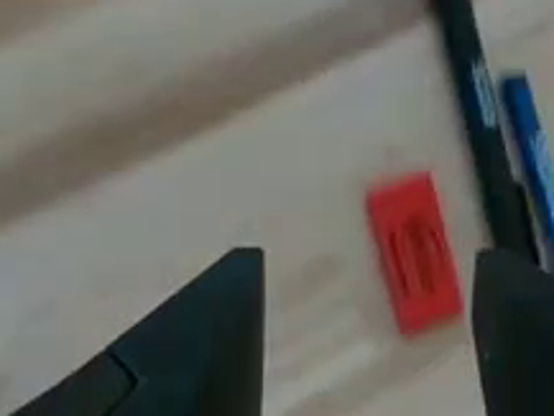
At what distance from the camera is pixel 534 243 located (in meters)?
0.258

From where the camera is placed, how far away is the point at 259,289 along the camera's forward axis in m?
0.098

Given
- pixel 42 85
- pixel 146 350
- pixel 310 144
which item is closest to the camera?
pixel 146 350

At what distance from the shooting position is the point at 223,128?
23.0cm

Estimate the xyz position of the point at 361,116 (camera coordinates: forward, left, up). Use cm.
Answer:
(23.9, -2.5, 2.7)

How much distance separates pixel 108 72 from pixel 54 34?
0.017 m

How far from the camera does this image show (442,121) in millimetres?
245

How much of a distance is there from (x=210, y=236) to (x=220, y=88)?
0.042 meters

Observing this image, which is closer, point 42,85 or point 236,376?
point 236,376

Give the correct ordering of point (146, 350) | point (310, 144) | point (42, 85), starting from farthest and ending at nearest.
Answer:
1. point (310, 144)
2. point (42, 85)
3. point (146, 350)

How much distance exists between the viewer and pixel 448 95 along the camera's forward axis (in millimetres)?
244

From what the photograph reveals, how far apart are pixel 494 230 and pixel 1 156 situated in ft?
0.478

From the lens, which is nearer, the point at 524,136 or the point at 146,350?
the point at 146,350

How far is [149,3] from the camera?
218 mm

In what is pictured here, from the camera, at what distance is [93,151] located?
0.223 meters

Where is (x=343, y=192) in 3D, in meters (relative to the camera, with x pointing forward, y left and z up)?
(0.242, -0.020, 0.005)

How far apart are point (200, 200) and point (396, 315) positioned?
71mm

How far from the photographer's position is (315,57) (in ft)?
0.760

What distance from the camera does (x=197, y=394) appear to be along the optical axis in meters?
0.069

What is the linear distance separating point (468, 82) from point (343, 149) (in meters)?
0.042

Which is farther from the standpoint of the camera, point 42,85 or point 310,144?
point 310,144

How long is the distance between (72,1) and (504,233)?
14.3 centimetres

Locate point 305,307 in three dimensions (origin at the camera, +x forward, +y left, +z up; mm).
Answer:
(247, -9, -29)
